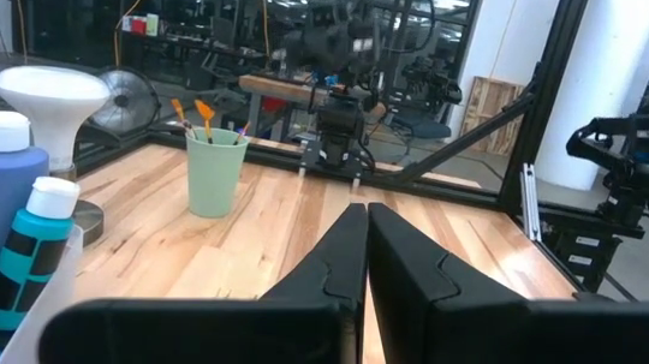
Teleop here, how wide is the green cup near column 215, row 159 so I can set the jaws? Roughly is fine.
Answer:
~7 centimetres
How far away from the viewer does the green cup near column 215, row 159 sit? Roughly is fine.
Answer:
~49 centimetres
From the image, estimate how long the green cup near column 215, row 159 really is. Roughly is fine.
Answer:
~12 centimetres
